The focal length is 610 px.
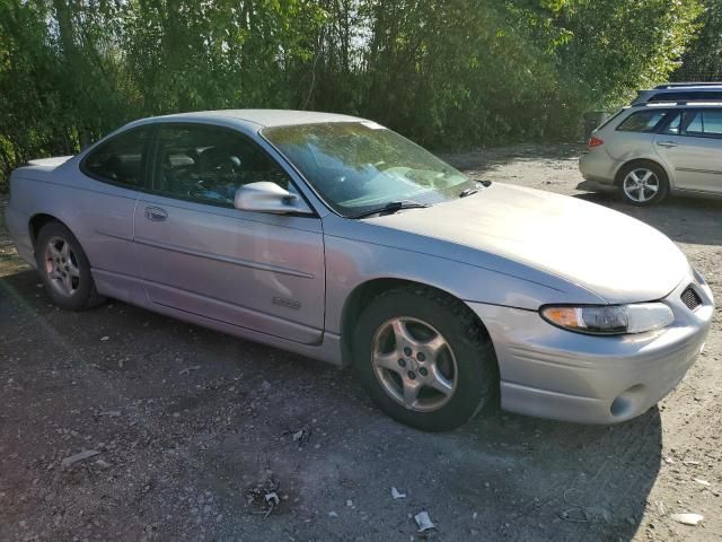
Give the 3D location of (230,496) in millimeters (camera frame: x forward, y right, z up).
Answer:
(2598, -555, -959)

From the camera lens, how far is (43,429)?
3.09 metres

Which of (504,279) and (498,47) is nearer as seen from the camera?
(504,279)

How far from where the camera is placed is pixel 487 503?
254 cm

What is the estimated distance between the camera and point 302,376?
3.63 m

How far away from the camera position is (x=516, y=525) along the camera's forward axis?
2420 millimetres

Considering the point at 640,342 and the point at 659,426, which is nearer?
the point at 640,342

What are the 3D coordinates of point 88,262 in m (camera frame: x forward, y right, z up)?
(4.35, -1.94, 0.06)

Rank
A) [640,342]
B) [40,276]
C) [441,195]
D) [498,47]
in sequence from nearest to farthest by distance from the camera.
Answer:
[640,342]
[441,195]
[40,276]
[498,47]

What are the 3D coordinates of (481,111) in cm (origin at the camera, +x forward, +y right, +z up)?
(1603, 316, 420)

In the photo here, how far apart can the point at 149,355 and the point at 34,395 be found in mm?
706

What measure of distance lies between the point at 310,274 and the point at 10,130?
7974 millimetres

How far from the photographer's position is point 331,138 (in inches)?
148

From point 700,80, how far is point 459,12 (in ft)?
55.9

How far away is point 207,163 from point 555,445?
2539 mm

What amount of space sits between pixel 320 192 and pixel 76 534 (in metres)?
1.91

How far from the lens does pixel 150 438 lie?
3014 millimetres

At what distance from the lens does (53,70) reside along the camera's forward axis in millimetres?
8828

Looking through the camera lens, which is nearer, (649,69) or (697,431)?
(697,431)

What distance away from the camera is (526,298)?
8.54 feet

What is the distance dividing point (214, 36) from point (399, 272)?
680 centimetres

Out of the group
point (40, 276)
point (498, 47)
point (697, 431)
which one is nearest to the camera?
point (697, 431)

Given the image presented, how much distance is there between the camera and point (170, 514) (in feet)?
8.16
